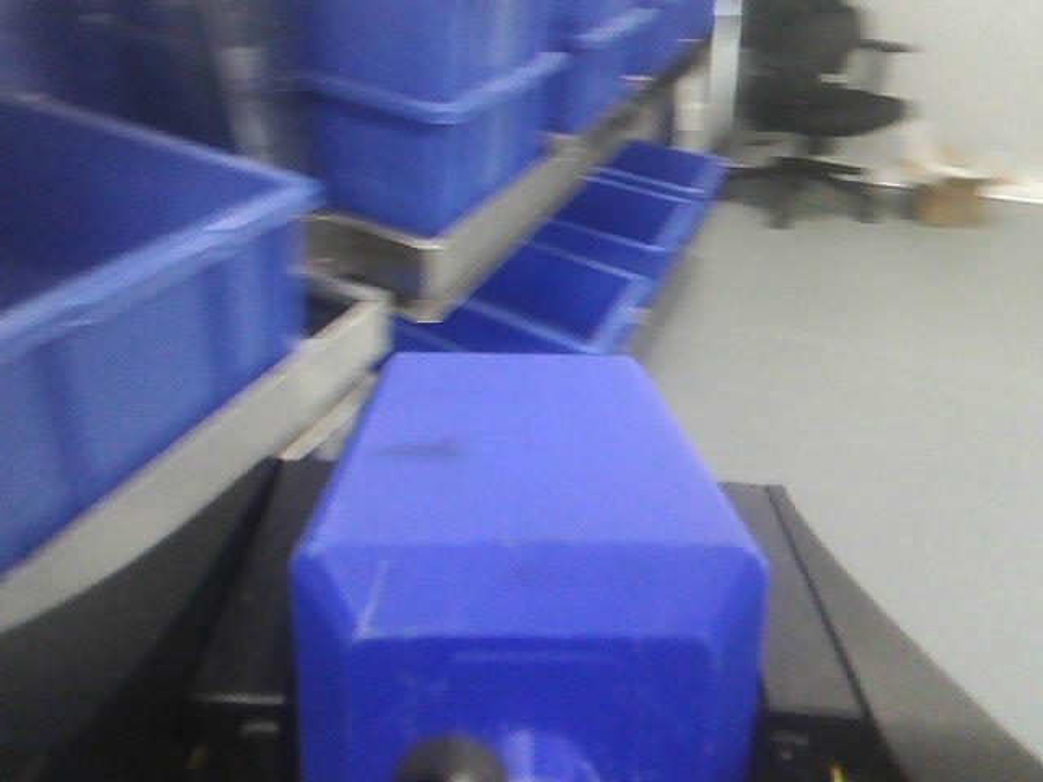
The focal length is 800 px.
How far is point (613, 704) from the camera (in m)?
0.073
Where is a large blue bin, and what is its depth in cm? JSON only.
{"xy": [530, 577], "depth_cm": 7.6}
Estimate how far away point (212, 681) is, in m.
0.081
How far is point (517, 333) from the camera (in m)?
1.490
